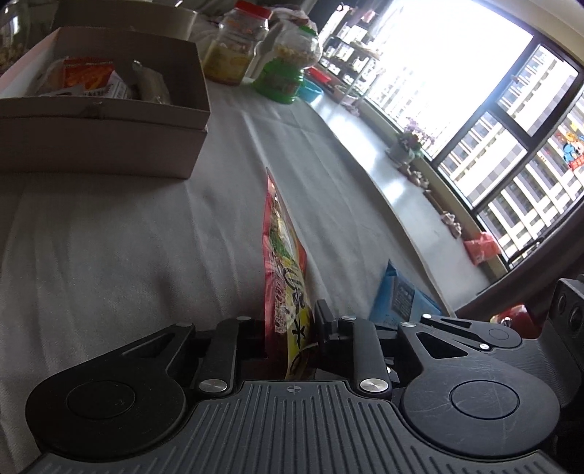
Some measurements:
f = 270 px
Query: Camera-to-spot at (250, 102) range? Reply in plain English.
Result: I'd estimate 0.38 m.
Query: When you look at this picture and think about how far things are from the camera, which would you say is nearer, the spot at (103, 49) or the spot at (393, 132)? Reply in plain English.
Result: The nearer one is the spot at (103, 49).
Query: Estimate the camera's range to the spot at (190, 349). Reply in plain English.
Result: Estimated at 0.09 m.
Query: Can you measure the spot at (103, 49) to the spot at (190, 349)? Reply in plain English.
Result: I'd say 0.35 m.
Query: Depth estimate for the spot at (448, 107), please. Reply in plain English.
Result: I'd estimate 2.24 m.
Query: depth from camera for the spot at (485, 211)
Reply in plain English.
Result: 2.24 m.
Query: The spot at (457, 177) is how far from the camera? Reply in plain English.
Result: Roughly 2.40 m from the viewpoint.
